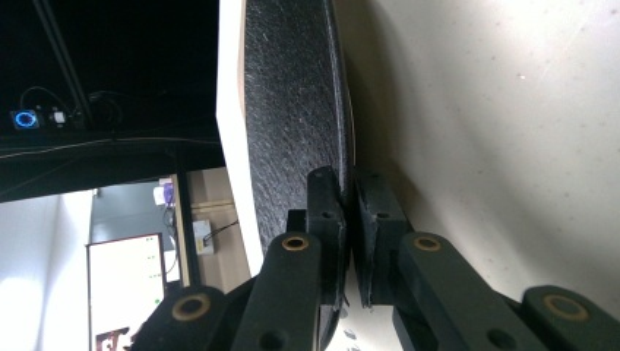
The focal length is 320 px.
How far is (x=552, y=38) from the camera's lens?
2.62 inches

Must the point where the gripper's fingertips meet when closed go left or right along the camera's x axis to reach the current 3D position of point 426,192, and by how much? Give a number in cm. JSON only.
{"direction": "right", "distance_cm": 2.9}

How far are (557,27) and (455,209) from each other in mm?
52

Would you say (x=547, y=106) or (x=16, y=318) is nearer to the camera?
(x=547, y=106)

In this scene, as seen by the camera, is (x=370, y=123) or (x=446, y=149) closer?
(x=446, y=149)

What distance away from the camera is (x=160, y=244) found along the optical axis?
166.4 cm

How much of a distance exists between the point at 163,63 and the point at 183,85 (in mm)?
130

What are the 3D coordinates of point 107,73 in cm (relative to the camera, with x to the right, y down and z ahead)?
(-76.1, -38.1, 118.1)

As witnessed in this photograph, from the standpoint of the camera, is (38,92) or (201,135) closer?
(38,92)

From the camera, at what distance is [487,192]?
86mm

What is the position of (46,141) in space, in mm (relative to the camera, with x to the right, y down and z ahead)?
(-954, -124, 1135)

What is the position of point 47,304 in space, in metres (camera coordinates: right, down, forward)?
(-2.269, 1.116, 2.718)

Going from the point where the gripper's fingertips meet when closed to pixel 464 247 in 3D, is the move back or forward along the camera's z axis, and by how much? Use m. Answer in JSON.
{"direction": "back", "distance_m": 0.019}

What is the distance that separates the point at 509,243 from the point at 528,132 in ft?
0.094

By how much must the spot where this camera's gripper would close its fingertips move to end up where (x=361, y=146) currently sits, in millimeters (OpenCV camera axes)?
(12, -19, 18)

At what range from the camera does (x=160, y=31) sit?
118.3cm

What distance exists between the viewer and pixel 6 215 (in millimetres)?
2758

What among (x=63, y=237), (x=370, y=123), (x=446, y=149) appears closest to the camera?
(x=446, y=149)

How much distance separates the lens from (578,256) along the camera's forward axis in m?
0.068

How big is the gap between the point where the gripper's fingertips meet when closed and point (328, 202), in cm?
2.6

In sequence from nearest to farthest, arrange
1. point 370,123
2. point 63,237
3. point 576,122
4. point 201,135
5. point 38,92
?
point 576,122 → point 370,123 → point 38,92 → point 201,135 → point 63,237

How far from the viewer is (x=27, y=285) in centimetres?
266.4

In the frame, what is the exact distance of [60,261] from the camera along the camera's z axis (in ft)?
9.594

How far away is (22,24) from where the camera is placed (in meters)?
0.966

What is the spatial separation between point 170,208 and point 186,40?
3.092 feet

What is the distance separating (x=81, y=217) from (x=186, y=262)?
2.703 m

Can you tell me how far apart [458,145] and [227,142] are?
1.562 ft
